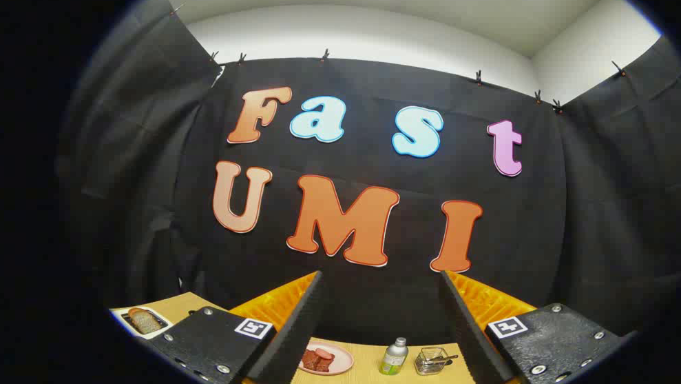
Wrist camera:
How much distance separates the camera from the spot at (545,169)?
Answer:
I'd say 672 mm.
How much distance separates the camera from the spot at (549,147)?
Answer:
I'd say 693 mm.
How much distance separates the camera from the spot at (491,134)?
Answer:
I'd say 762 mm.
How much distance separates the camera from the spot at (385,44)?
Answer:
I'd say 1604 mm.
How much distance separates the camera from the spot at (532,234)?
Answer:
I'd say 618 mm.
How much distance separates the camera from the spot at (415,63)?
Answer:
I'd say 1542 mm.
